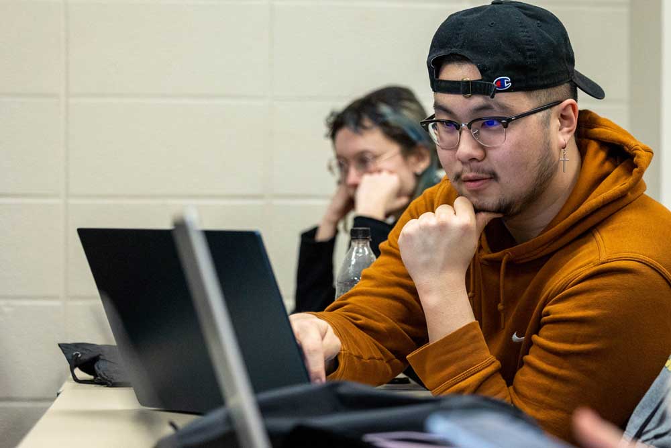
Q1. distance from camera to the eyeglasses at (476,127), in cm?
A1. 177 cm.

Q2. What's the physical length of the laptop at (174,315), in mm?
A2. 341 mm.

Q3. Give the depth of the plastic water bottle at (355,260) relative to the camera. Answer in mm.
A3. 2121 mm.

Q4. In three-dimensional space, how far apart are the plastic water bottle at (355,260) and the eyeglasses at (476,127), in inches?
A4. 17 in.

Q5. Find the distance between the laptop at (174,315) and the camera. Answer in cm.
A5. 154 cm.

